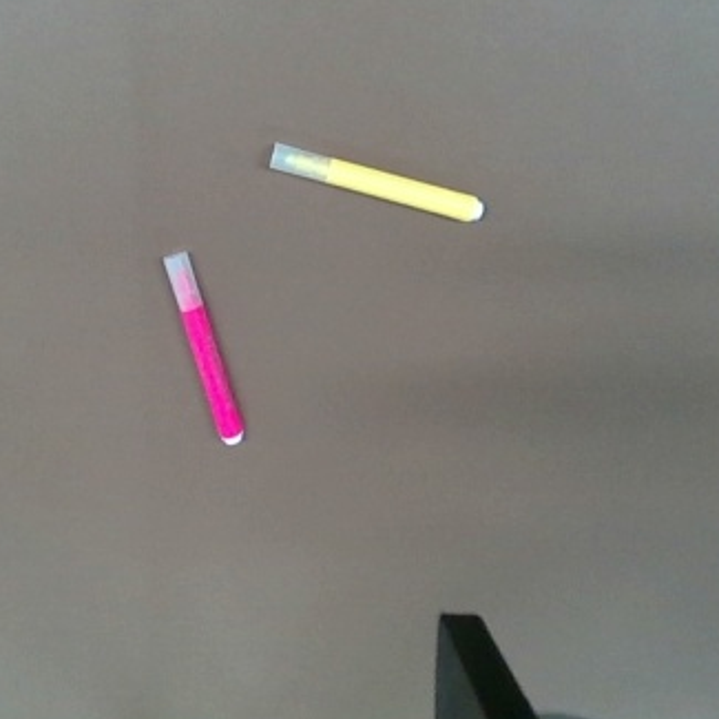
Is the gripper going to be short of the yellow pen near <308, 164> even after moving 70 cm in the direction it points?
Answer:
no
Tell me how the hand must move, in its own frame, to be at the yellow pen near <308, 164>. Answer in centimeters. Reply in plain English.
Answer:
You'd move 4.8 cm right, 11.2 cm up and 36.6 cm forward.
